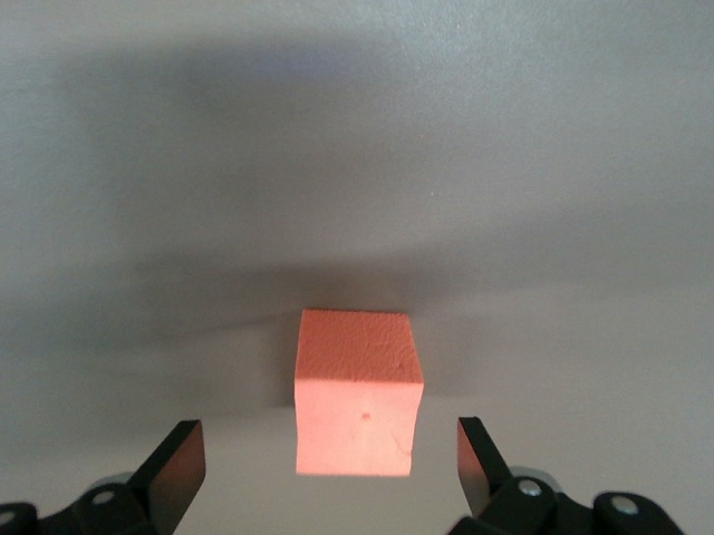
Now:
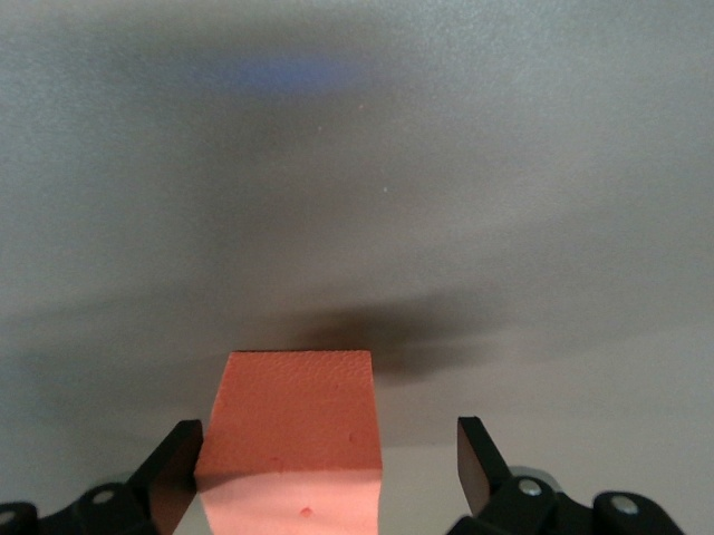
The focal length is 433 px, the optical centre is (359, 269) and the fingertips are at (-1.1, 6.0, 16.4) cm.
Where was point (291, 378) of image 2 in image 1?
[352, 328]
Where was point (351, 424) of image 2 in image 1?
[400, 358]
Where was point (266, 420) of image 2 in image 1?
[340, 351]
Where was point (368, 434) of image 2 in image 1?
[412, 364]
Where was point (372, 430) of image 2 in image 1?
[414, 362]
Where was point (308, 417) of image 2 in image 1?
[370, 350]
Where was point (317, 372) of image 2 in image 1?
[370, 325]
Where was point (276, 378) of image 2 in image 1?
[340, 327]
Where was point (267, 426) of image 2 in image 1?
[342, 354]
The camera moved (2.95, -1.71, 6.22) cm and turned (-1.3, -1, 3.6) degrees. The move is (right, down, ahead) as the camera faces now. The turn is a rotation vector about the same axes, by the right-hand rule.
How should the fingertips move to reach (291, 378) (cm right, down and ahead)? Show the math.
Match in image 1: (352, 328)
Lens distortion: small
Without the rotation = (352, 328) rotated by (1.3, 1, -3.6) degrees = (363, 318)
Disparity in x = 363 - 291 = 72 px
Pixels from centre = 363 - 359 = 4 px
Depth = (focal length × move right - pixels from centre × move ahead) / disparity = (433 × 2.95 - 4 × 6.22) / 72 = (1277.35 - 24.88) / 72 = 1252.47 / 72 = 17.4 cm
Right of the camera = (x - centre x) × depth / focal length = (291 - 359) × 17.4 / 433 = -2.7 cm
Down from the camera = (y - centre y) × depth / focal length = (378 - 269) × 17.4 / 433 = 4.4 cm
Offset = (right, down, depth) - fingertips = (-2.7, 4.4, 17.4) - (-1.1, 6.0, 16.4) = (-1.6, -1.6, 1.0) cm
If I closed now, would that point be between the fingertips? maybe
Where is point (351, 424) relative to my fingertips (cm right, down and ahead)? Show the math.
Match in image 1: (400, 358)
Lens distortion: small
Without the rotation = (400, 358) rotated by (1.3, 1, -3.6) degrees = (413, 345)
Disparity in y = 345 - 424 = -79 px
Pixels from centre = 345 - 269 = 76 px
Depth = (focal length × move down - pixels from centre × move ahead) / disparity = (433 × (-1.71) - 76 × 6.22) / (-79) = (-740.43 - 472.72) / (-79) = -1213.15 / (-79) = 15.4 cm
Right of the camera = (x - centre x) × depth / focal length = (351 - 359) × 15.4 / 433 = -0.3 cm
Down from the camera = (y - centre y) × depth / focal length = (424 - 269) × 15.4 / 433 = 5.5 cm
Offset = (right, down, depth) - fingertips = (-0.3, 5.5, 15.4) - (-1.1, 6.0, 16.4) = (0.8, -0.5, -1.0) cm
If I closed now, would that point be between the fingertips? yes
